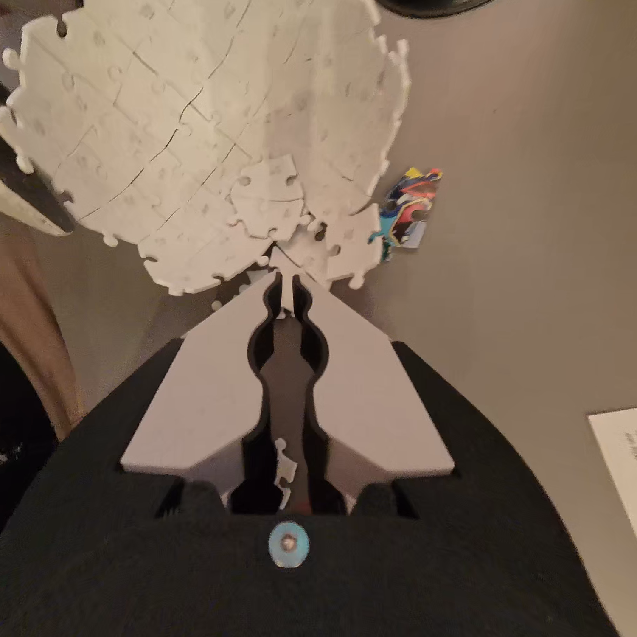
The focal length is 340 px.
the depth at the point at x=110, y=198 (inches)? Digits only.
Answer: 5.2
Estimate the true distance between the point at x=103, y=124 and the point at x=331, y=211. In inches, please. Digits only.
Answer: 3.9
I'd like the distance from the camera to the point at x=322, y=244. In inches, please. Digits only.
Answer: 5.9
How much farther from the viewer is the point at x=282, y=472 than the point at x=360, y=365 (inches)? Digits only.
Answer: 3.1
